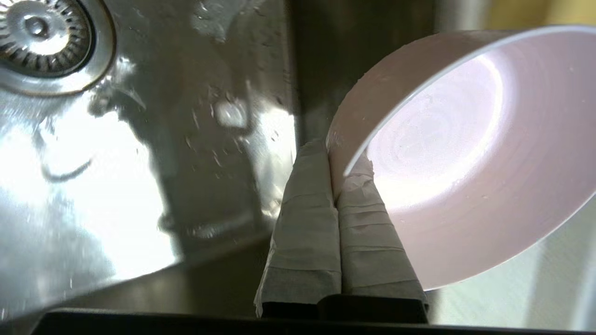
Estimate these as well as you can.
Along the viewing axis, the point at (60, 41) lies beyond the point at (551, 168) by 10 cm.
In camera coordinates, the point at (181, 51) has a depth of 33 cm.
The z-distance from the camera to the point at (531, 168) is 19 cm.
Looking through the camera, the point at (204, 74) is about 35 cm away.
